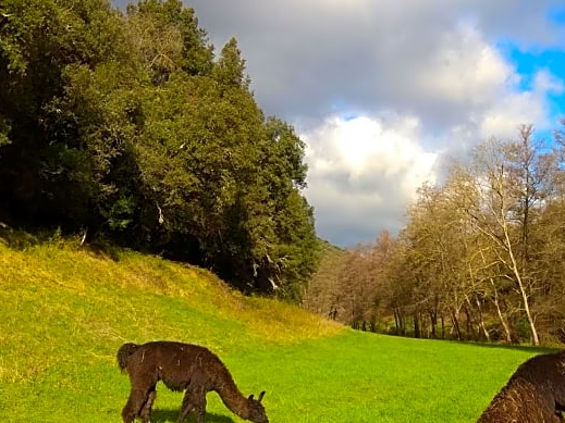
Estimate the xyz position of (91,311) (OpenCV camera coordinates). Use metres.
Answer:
(-7.24, 4.00, 21.67)

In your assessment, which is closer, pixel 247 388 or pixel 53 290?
pixel 247 388

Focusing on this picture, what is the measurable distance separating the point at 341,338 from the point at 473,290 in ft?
57.0

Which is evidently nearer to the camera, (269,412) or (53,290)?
(269,412)

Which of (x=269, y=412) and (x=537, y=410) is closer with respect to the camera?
(x=537, y=410)

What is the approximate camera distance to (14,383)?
45.0 ft

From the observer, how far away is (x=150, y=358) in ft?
34.3

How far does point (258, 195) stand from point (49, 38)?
53.0 feet

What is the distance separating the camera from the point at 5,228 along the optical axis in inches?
986

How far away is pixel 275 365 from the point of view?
2054 cm

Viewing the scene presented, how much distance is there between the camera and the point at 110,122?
85.8ft

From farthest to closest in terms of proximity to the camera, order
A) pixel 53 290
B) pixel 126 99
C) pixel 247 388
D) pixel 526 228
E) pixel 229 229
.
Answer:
pixel 526 228, pixel 229 229, pixel 126 99, pixel 53 290, pixel 247 388

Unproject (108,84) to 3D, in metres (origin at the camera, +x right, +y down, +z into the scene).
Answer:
(-7.38, -5.44, 25.47)

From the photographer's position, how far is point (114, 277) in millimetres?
27806

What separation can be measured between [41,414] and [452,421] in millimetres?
8823

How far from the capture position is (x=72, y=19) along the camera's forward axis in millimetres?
22898

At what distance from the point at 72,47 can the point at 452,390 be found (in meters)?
19.9

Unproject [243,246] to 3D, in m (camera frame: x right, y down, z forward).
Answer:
(-2.47, 2.48, 36.82)

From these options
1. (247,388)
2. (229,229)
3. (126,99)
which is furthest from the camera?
(229,229)

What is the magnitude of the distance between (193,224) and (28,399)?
21.9 m

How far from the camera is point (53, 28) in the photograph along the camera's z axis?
20980 millimetres

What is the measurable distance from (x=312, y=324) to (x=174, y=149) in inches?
612

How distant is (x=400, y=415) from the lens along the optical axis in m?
11.6
